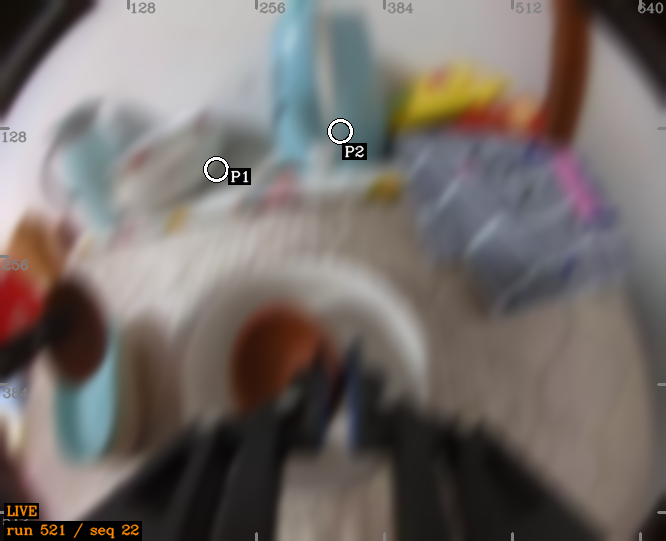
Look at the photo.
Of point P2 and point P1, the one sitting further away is point P1.
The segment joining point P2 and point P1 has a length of 233 millimeters.
